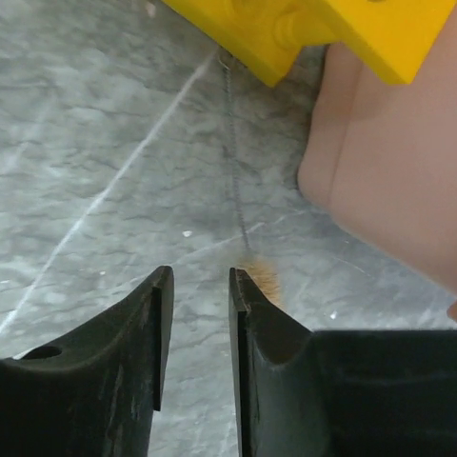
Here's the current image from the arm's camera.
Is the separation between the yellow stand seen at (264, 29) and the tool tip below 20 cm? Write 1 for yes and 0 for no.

1

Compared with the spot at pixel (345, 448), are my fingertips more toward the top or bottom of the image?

top

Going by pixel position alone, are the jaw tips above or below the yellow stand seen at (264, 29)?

below

